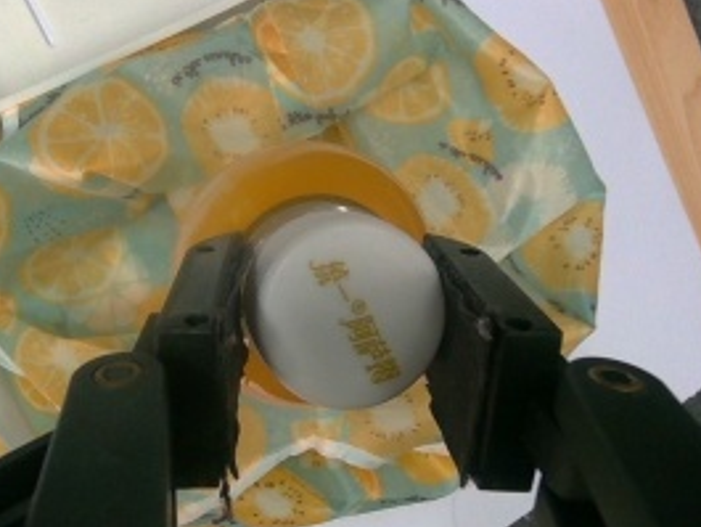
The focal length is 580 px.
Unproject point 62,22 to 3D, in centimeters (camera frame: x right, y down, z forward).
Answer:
(-13.5, -11.3, 25.2)

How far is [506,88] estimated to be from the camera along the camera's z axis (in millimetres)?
250

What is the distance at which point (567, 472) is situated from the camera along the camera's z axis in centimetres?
7.3

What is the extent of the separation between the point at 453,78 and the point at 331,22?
0.06 metres

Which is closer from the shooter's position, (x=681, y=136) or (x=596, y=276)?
(x=596, y=276)

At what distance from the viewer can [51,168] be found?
188 millimetres

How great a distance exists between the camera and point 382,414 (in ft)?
0.79

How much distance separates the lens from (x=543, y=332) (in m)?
0.08

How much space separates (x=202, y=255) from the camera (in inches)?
3.87

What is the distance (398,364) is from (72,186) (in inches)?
6.06

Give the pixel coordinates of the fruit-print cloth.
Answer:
(112, 139)

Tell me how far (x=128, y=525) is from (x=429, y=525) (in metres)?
0.34

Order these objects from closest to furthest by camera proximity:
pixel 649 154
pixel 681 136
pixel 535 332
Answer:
pixel 535 332 < pixel 649 154 < pixel 681 136

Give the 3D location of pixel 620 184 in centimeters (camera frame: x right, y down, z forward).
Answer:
(16.1, -4.8, 36.9)

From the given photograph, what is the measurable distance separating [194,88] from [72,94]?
46mm

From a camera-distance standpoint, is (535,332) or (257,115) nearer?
(535,332)

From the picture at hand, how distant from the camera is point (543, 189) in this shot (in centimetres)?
24.8

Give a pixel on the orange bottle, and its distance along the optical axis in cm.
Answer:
(345, 319), 9.1 cm

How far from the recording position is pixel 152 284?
0.894 feet
